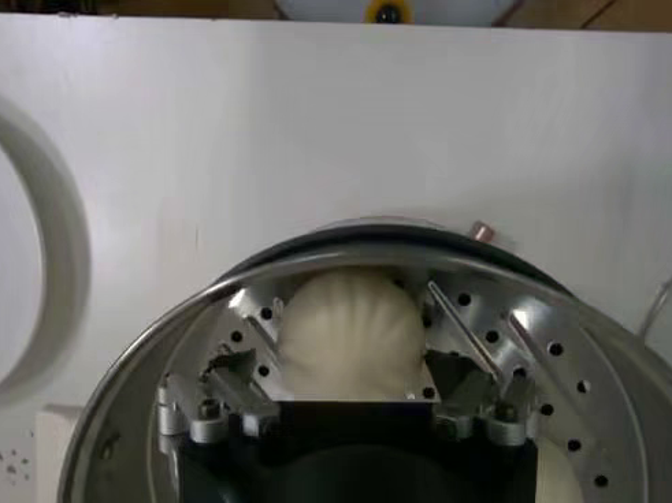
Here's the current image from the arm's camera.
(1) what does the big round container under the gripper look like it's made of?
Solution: It looks like shiny metal, probably stainless steel.
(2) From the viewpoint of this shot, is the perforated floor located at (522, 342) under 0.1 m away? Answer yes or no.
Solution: no
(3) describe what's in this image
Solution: A gripper's black and metal jaws are over a round steamer with small holes in its base, with a pale pleated bun between them and part of another pale item at the lower right, all on a white tabletop.
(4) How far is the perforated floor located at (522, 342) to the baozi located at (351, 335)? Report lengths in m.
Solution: 0.088
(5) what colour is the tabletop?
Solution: The tabletop is white.
